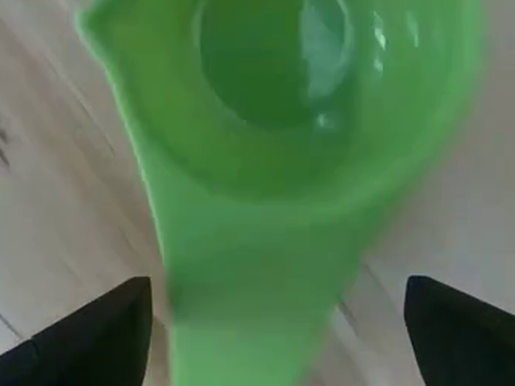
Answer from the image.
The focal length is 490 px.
Input: How far off is the green measuring cup from the fingertips in each gripper direction? Roughly is fine. Spell it out.
Output: right zero inches; up two inches; forward one inch
